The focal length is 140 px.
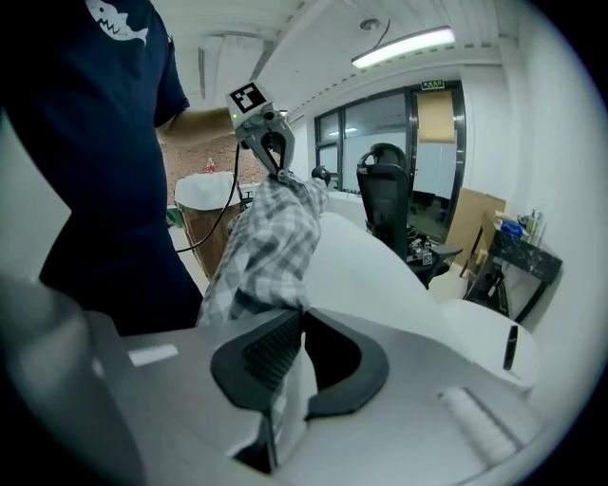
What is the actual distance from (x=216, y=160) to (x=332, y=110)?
3468 mm

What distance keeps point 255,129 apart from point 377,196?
2.352 ft

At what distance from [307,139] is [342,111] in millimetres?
1182

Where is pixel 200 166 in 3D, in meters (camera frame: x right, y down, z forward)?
(-2.968, -2.015, 3.299)

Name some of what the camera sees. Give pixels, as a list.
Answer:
- cloth (270, 241)

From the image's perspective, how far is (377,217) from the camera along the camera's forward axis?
869 millimetres

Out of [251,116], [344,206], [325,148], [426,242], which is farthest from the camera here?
[325,148]

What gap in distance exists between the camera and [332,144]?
3.255 m

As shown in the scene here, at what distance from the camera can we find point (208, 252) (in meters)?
0.955

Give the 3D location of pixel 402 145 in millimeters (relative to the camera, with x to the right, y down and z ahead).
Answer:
(1686, -1595, 1956)

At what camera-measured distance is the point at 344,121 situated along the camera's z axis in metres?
2.763

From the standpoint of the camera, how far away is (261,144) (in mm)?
243

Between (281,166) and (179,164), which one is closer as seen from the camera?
(281,166)

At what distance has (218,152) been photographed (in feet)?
11.265

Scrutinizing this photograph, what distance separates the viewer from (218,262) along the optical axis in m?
1.015

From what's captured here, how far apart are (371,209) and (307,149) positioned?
3.516m

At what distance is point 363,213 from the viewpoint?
2306mm

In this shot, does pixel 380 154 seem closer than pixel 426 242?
Yes
